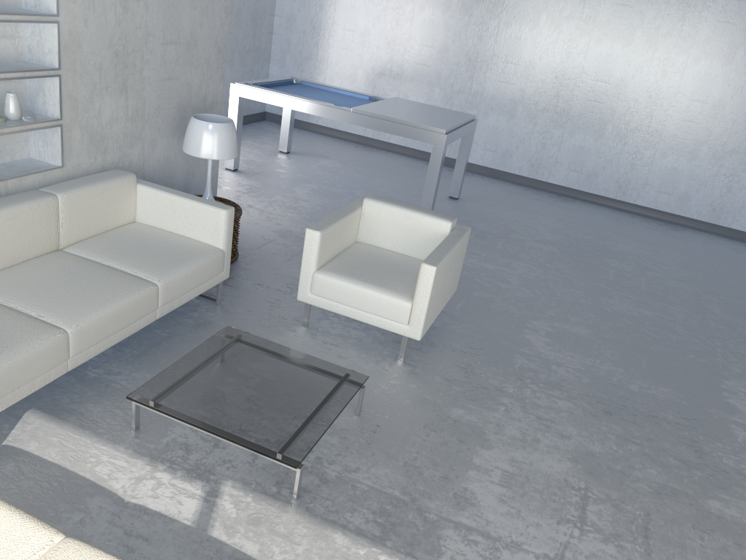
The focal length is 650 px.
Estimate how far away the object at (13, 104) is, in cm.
318.2
